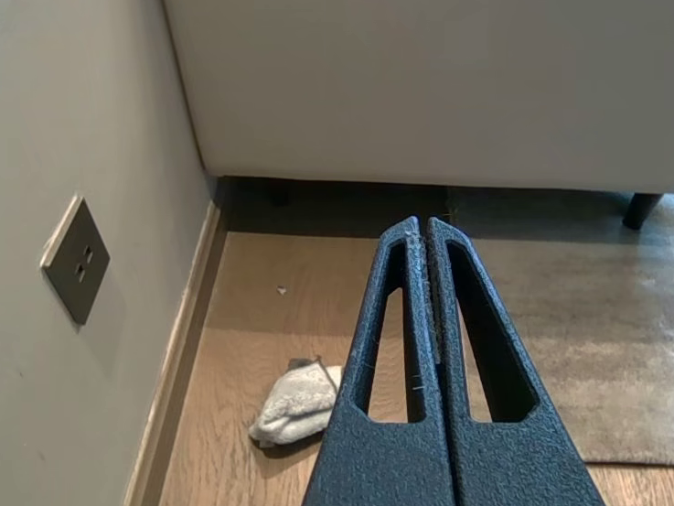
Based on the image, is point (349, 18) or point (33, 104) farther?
point (349, 18)

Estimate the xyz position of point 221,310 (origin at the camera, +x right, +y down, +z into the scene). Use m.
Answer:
(-0.182, 0.093, 0.959)

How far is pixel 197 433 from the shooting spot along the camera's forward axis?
82.1 centimetres

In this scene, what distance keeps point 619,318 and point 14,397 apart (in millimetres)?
837

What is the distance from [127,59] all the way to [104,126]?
0.10m

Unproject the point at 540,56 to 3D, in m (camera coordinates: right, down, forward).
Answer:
(0.263, -0.253, 0.763)

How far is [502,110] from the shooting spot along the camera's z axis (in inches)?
32.59

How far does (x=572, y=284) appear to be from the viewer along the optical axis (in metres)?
0.97

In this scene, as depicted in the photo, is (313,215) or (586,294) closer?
(586,294)

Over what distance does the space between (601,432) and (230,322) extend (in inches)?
22.46

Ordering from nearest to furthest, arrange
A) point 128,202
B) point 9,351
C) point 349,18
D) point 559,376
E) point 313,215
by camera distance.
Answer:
point 9,351
point 128,202
point 349,18
point 559,376
point 313,215

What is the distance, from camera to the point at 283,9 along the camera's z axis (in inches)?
29.19

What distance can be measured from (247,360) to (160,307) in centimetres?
17.3

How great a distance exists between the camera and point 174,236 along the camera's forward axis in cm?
82.7

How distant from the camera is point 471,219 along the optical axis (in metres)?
1.07

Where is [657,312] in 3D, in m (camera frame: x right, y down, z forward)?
(0.520, 0.097, 0.934)

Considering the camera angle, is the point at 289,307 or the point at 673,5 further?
the point at 289,307

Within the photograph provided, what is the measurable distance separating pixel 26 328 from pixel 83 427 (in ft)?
0.49

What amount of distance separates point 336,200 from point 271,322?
29.3 centimetres

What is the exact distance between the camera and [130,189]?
667 millimetres

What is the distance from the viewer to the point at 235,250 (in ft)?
3.44

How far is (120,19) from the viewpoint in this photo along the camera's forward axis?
0.63 meters

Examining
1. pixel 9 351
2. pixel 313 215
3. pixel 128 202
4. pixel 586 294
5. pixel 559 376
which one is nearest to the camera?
pixel 9 351
